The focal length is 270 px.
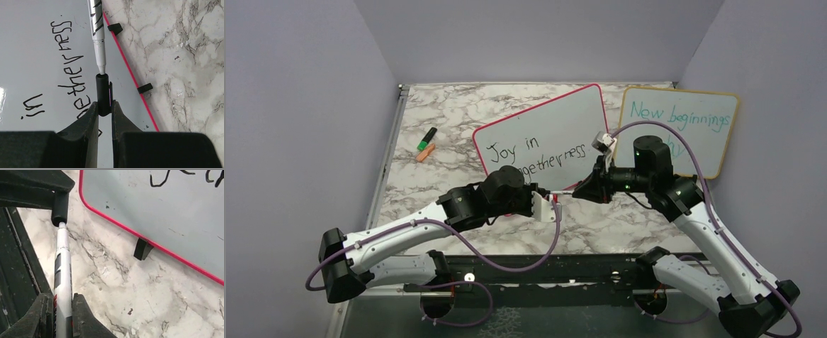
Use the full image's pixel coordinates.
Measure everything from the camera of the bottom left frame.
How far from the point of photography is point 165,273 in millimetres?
374

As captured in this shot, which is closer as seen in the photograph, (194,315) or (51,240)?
(194,315)

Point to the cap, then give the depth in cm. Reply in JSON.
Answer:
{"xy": [60, 210], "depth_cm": 19.1}

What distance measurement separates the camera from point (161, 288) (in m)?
0.370

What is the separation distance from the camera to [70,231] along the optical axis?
431 mm

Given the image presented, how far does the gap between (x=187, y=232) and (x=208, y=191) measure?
0.053 m

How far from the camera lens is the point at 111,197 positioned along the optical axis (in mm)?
361

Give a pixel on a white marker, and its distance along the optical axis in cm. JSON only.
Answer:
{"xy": [63, 268], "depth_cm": 15.5}

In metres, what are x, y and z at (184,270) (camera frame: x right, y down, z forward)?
(0.092, 0.021, 0.369)

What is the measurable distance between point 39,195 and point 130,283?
218mm

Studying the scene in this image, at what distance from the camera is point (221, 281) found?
0.327 meters

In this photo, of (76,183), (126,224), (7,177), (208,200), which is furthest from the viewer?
(76,183)

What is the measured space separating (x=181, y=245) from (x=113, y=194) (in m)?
0.106

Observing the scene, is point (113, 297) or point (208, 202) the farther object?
point (113, 297)

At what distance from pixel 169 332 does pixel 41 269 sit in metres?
0.212

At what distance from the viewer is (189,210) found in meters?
0.306

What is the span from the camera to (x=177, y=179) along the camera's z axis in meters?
0.296

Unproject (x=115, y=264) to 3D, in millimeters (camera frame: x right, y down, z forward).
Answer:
(3, 16, 396)

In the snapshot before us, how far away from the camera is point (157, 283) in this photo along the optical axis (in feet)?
1.224
